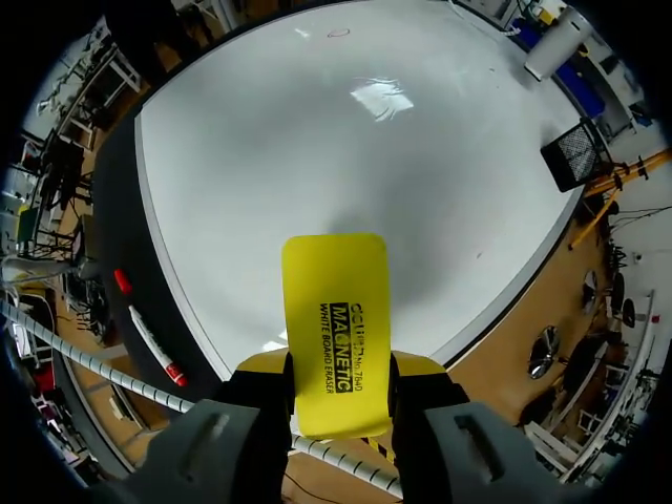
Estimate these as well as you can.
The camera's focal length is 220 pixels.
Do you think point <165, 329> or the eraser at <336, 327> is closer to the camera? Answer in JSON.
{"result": "eraser at <336, 327>"}
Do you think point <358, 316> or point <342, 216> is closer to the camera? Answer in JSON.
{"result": "point <358, 316>"}
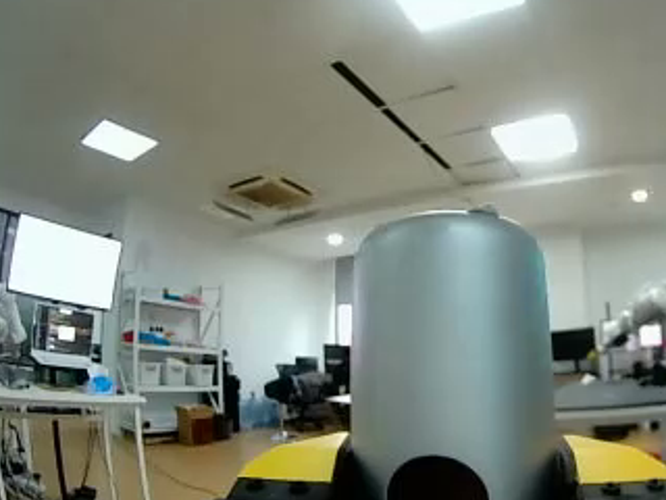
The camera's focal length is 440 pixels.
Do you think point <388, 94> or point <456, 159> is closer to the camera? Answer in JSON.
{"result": "point <388, 94>"}
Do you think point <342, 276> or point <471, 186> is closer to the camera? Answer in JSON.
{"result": "point <471, 186>"}
